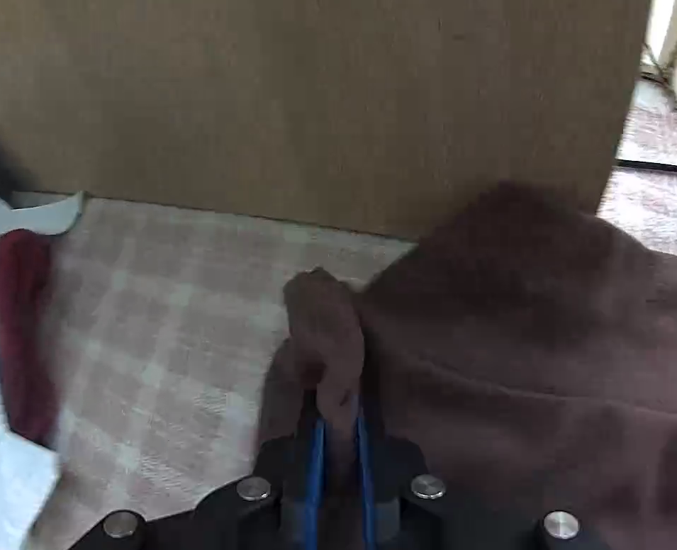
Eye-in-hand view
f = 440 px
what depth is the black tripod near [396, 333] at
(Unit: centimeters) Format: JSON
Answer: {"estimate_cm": null}
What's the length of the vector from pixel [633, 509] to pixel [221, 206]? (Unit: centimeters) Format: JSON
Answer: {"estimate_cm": 21.3}
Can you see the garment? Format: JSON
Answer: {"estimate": true}
